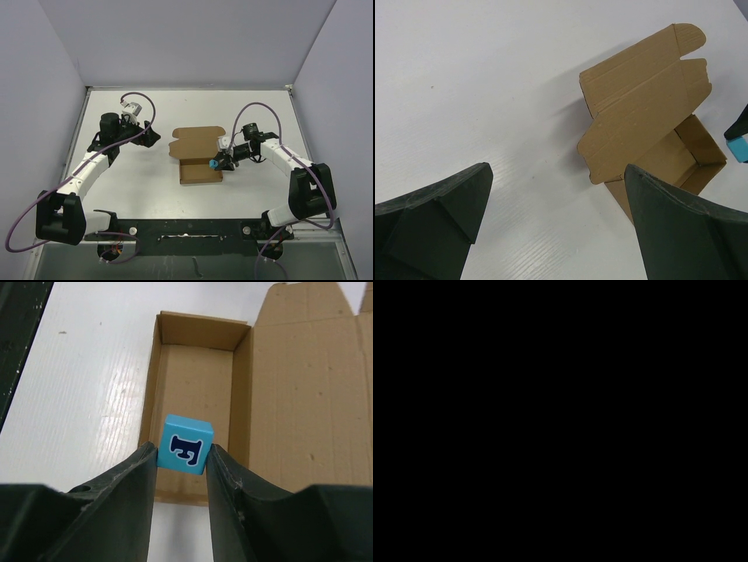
**What's the depth to the small blue cube at (x=185, y=444)? Answer in a sentence.**
The distance between the camera and the small blue cube at (x=185, y=444) comes out to 5.1 inches.

**which of pixel (x=348, y=335) and pixel (x=119, y=374) does the camera see from farther away
Answer in a sentence.**
As for pixel (x=348, y=335) and pixel (x=119, y=374), the farther away is pixel (x=119, y=374).

**is pixel (x=321, y=346) nearer to camera compared to pixel (x=143, y=512)
(Y/N)**
N

**Tell me how far into the scene pixel (x=117, y=364) sits, measured from the camera. Tell me briefly.**
Pixel (x=117, y=364) sits 10.5 inches from the camera.

**How far away does pixel (x=60, y=437) sit from the point where this was shot? Tell me briefly.**
The distance from the camera to pixel (x=60, y=437) is 9.5 inches.

**What's the distance to pixel (x=205, y=318) from the camera position? Tell me briefly.**
The z-distance from the camera to pixel (x=205, y=318) is 9.0 inches.

**Report the point-to-point distance between pixel (x=205, y=318) and the small blue cube at (x=185, y=444). Answer in a sentence.**
Pixel (x=205, y=318) and the small blue cube at (x=185, y=444) are 6.0 inches apart.

